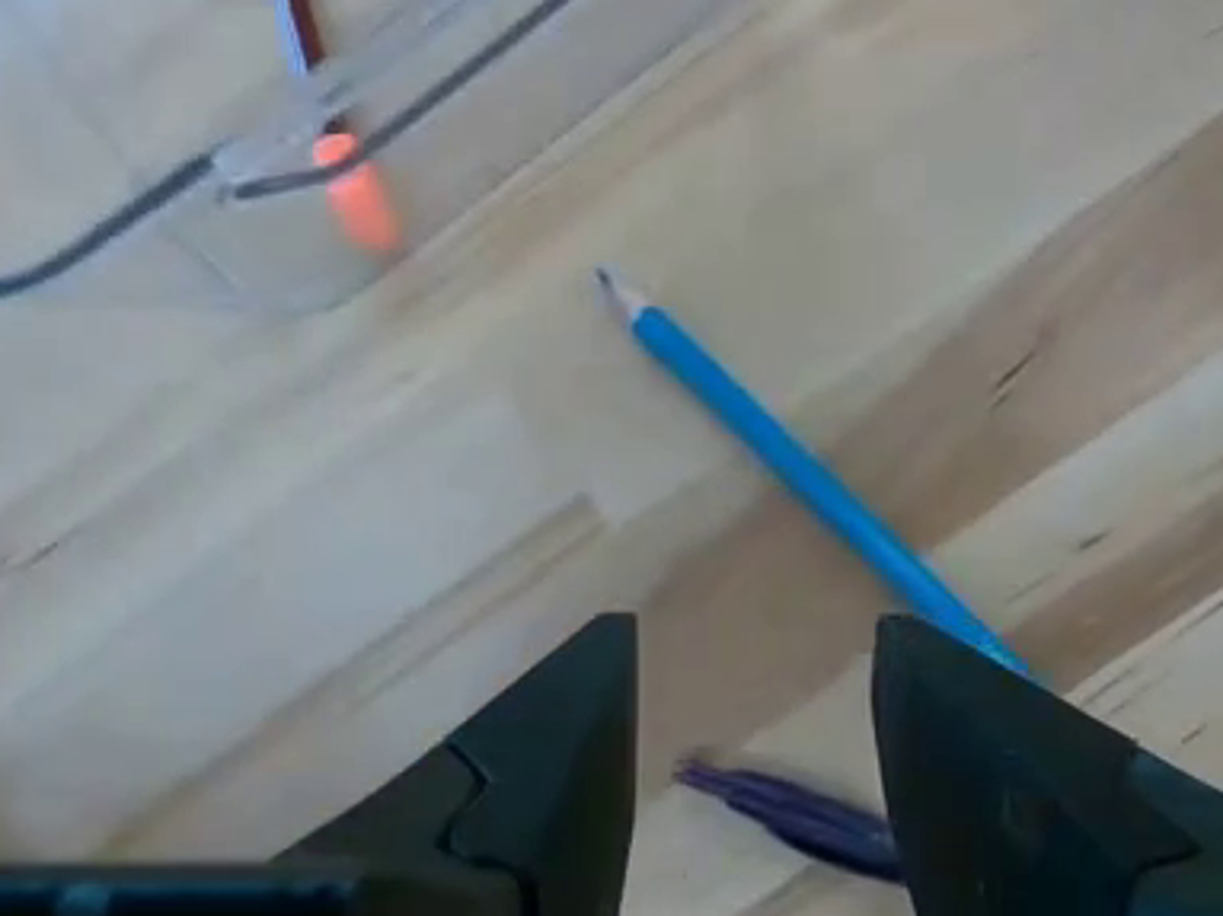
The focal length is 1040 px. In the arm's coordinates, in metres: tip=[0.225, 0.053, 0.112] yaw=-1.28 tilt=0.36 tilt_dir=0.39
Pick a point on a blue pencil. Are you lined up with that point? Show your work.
Blue pencil: pixel (803, 480)
Spot straight below the gripper: (745, 574)
Error right in the image ≈ 0.013 m
Error up in the image ≈ 0.022 m
Image right, in the arm's axes = (cos(yaw), sin(yaw)) = (cos(-1.28), sin(-1.28)) = (0.287, -0.958)
Image up, in the arm's axes = (-sin(yaw), cos(yaw)) = (0.958, 0.287)
Move = error right * image right + error up * image up = 0.013 * (0.287, -0.958) + 0.022 * (0.958, 0.287) = (0.025, -0.006) m
New position = tip + move = (0.225, 0.053) + (0.025, -0.006) = (0.250, 0.047) m
Distance to move = sqrt(0.025^2 + (-0.006)^2) = 0.026 m
Lined up (within 0.02 m)? 0.026 >= 0.02, so no
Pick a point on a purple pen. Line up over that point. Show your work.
Purple pen: pixel (787, 815)
Spot straight below the gripper: (745, 574)
Error right in the image ≈ 0.010 m
Error up in the image ≈ -0.056 m
Image right, in the arm's axes = (cos(yaw), sin(yaw)) = (cos(-1.28), sin(-1.28)) = (0.287, -0.958)
Image up, in the arm's axes = (-sin(yaw), cos(yaw)) = (0.958, 0.287)
Move = error right * image right + error up * image up = 0.010 * (0.287, -0.958) + (-0.056) * (0.958, 0.287) = (-0.051, -0.026) m
New position = tip + move = (0.225, 0.053) + (-0.051, -0.026) = (0.174, 0.027) m
Distance to move = sqrt((-0.051)^2 + (-0.026)^2) = 0.057 m
Already lined up (within 0.02 m)? 0.057 >= 0.02, so no
